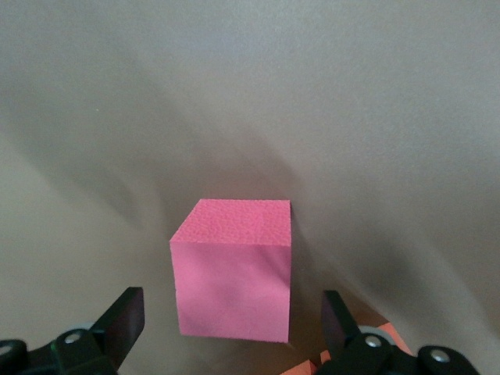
### how much up/down does the arm need to go, in the gripper's frame, to face the deep pink block straight on
[a] 37mm up
[b] 37mm down
a

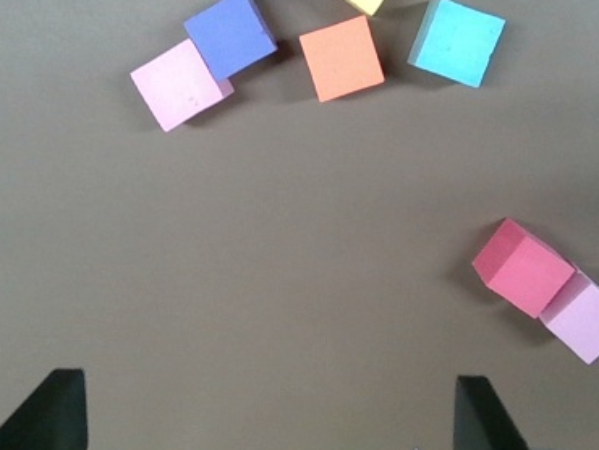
### how much up/down does the arm need to go, in the gripper's frame, to face the pale pink block at (178, 86) straight on
[a] 101mm down
[b] 101mm up
b

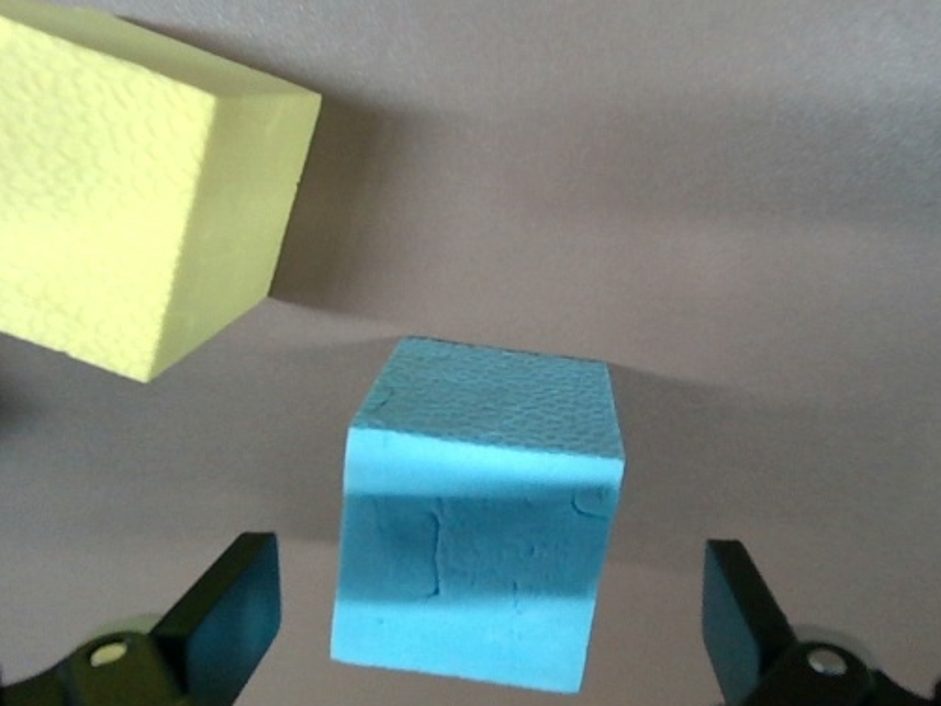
### how much up/down does the arm need to go, in the gripper's frame, to face the blue block at (484, 452) straight on
[a] 32mm down
[b] 32mm up
b

